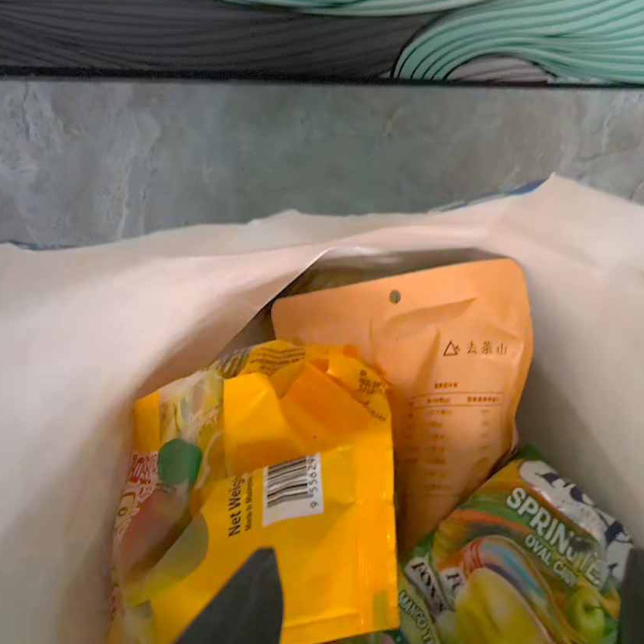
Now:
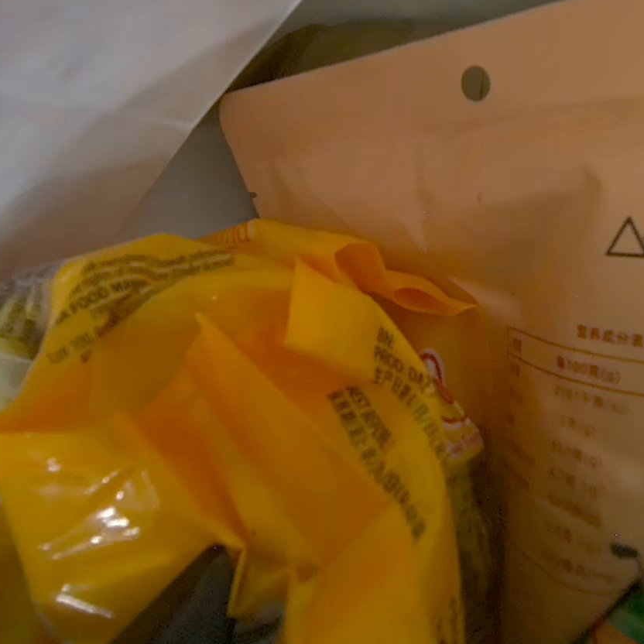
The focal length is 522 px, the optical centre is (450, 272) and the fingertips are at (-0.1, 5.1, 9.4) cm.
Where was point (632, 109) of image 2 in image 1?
[450, 307]
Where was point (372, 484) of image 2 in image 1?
[363, 410]
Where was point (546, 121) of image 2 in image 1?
[421, 310]
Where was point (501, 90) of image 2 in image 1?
[404, 299]
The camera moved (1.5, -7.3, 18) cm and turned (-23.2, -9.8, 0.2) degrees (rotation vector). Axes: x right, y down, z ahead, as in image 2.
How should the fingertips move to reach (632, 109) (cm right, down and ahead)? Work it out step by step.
In image 1: (450, 307)
Lens distortion: small
Corrected for the turn = (450, 307) rotated by (23.2, 9.8, -0.2) degrees = (544, 87)
Parallax in x = 544 - 632 = -88 px
Pixels from centre = 544 - 450 = 94 px
Depth = (focal length · move right - pixels from centre · move ahead) / parallax = (522 · 1.5 - 94 · 18) / (-88) = (783 - 1692) / (-88) = -909 / (-88) = 10.3 cm
Right of the camera ≈ 3.6 cm
Down from the camera ≈ -3.0 cm
From the fingertips = (right, down, depth) - fingertips = (3.6, -3.0, 10.3) - (-0.1, 5.1, 9.4) = (3.7, -8.1, 0.9) cm
Between the fingers? no
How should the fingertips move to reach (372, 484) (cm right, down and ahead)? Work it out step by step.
In image 1: (363, 410)
Lens distortion: small
Corrected for the turn = (363, 410) rotated by (23.2, 9.8, -0.2) degrees = (455, 194)
Parallax in y = 194 - 484 = -290 px
Pixels from centre = 194 - 272 = -78 px
Depth = (focal length · move down - pixels from centre · move ahead) / parallax = (522 · (-7.3) - (-78) · 18) / (-290) = (-3810.6 - (-1404)) / (-290) = -2406.6 / (-290) = 8.3 cm
Right of the camera ≈ -1.2 cm
Down from the camera ≈ 3.1 cm
From the fingertips = (right, down, depth) - fingertips = (-1.2, 3.1, 8.3) - (-0.1, 5.1, 9.4) = (-1.1, -2.0, -1.1) cm
Between the fingers? no
